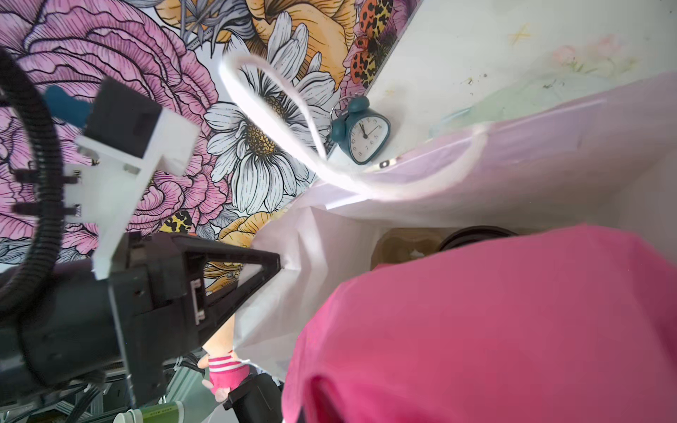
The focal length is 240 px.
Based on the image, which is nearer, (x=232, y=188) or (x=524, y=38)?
(x=524, y=38)

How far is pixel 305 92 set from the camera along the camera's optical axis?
1.503 feet

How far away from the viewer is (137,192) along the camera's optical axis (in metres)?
0.123

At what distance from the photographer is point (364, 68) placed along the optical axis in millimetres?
502

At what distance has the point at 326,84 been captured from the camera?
18.72 inches

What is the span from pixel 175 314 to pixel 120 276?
3.4 centimetres

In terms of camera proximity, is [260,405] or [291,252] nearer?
[291,252]

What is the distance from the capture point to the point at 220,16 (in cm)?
32.7

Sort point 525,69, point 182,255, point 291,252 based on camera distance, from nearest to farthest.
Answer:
point 182,255, point 291,252, point 525,69

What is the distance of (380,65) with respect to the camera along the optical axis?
0.468 meters

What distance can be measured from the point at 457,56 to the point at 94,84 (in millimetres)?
506

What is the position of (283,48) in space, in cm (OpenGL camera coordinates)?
(-8.1, 26.9, -39.6)

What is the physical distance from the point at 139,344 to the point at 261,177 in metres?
0.407

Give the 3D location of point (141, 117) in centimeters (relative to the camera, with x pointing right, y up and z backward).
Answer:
(-9.7, 4.9, -12.0)

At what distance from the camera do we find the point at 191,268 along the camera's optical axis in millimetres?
148

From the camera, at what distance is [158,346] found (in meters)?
0.124

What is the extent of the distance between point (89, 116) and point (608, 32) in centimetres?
50.3

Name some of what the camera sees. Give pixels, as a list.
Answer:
- brown carrier [403, 245]
- black lid [476, 232]
- pink napkin [494, 329]
